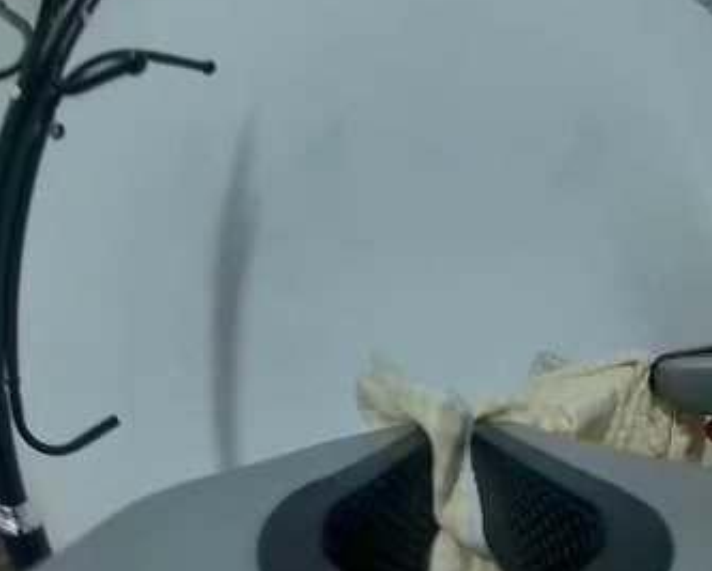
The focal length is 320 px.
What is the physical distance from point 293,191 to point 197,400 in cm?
41.6

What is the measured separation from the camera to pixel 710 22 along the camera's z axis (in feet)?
1.029

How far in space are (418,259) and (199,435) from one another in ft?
1.687

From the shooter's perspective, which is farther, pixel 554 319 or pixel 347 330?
pixel 347 330

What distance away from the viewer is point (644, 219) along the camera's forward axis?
380 millimetres

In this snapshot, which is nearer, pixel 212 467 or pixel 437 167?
pixel 437 167

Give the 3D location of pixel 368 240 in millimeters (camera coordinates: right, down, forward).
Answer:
(19, -71, 513)

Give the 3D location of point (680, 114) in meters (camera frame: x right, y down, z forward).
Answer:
(0.592, -0.331, 0.356)

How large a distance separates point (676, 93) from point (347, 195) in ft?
2.231

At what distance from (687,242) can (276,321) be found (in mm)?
718

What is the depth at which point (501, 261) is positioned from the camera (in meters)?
0.450

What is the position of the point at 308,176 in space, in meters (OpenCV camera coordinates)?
(-0.086, -0.186, 0.551)

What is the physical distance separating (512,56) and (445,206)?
1.076 feet

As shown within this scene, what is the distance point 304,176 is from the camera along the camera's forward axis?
553 mm

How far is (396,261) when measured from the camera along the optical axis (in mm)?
497

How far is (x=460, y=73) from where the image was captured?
486mm

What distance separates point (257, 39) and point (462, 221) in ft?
2.007

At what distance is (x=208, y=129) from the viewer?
62.7 cm

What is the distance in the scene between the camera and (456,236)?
1.551ft

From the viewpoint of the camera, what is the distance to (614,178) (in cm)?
39.9
